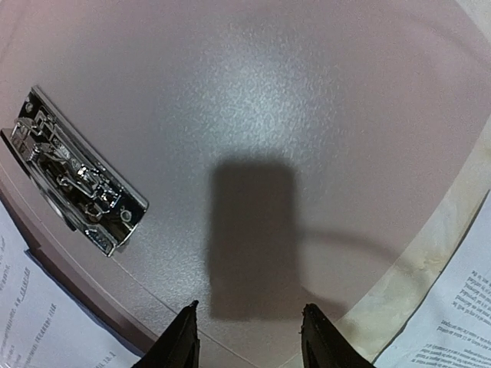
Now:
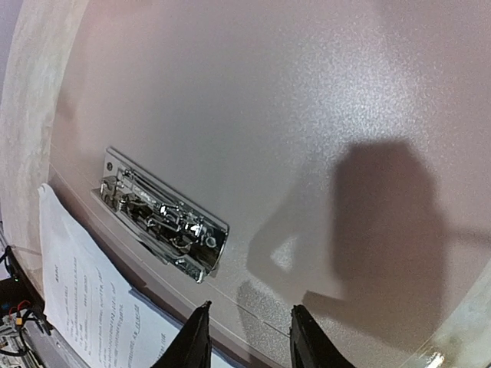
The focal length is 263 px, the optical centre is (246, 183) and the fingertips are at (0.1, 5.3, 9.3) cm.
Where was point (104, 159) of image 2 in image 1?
[26, 97]
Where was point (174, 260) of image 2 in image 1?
[84, 227]
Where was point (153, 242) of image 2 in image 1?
[62, 204]
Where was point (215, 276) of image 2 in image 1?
[122, 251]
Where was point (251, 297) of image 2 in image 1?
[153, 277]
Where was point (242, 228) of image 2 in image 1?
[159, 207]
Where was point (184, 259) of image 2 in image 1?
[96, 229]
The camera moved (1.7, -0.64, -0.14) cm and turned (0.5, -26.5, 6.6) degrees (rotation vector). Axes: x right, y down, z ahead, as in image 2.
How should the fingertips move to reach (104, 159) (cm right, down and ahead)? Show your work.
Same point in image 1: (26, 97)
Lens distortion: too large to triangulate
Depth by eye ≈ 15.6 cm
Right of the camera ≈ -9.4 cm
Down from the camera ≈ -1.6 cm
Offset = (right, down, depth) - fingertips = (-9.4, -1.6, 15.6) - (0.1, 5.3, 9.3) = (-9.5, -6.9, 6.3) cm
Between the fingers? no
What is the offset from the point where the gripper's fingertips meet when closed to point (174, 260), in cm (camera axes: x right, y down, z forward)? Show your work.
Same point in image 1: (84, 227)
Lens distortion: too large to triangulate
Depth by eye ≈ 12.4 cm
Right of the camera ≈ -3.6 cm
Down from the camera ≈ 3.9 cm
Offset = (right, down, depth) - fingertips = (-3.6, 3.9, 12.4) - (0.1, 5.3, 9.3) = (-3.7, -1.4, 3.1) cm
Between the fingers? no
